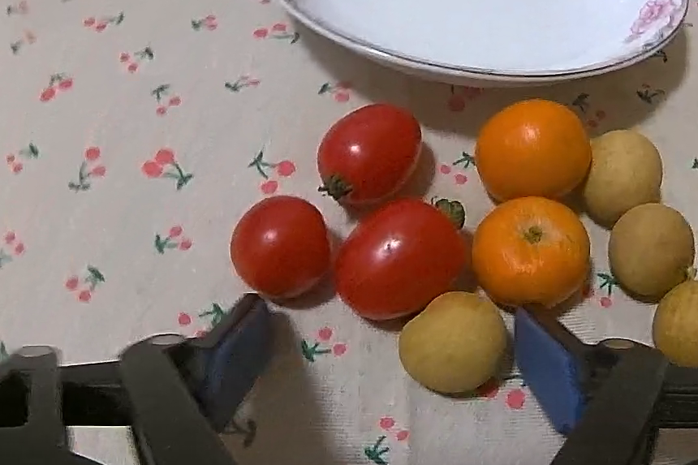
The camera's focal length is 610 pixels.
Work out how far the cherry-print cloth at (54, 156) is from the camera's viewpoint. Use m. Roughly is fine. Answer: 0.20m
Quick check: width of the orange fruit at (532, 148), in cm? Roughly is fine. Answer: 4cm
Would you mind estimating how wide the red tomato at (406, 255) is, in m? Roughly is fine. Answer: 0.04m
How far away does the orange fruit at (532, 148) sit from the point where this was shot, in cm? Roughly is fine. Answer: 18cm
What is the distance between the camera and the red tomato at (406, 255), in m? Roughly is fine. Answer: 0.16m
